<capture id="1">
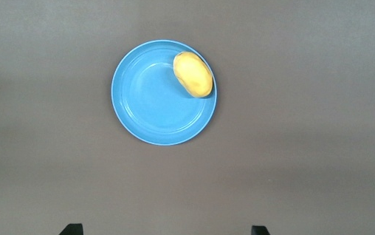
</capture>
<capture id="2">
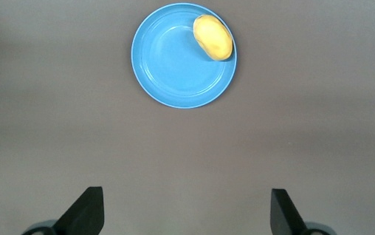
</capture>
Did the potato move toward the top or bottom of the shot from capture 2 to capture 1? Bottom.
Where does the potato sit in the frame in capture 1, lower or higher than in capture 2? Lower.
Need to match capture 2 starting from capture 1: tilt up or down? Down.
